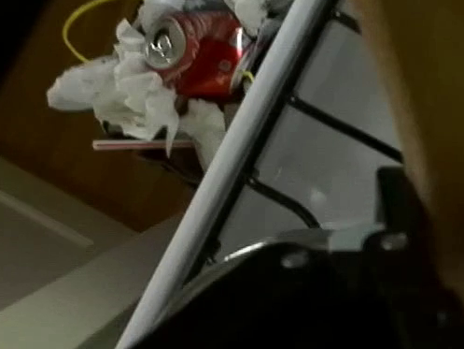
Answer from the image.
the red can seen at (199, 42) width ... 9.7 centimetres
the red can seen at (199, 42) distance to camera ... 71.1 centimetres
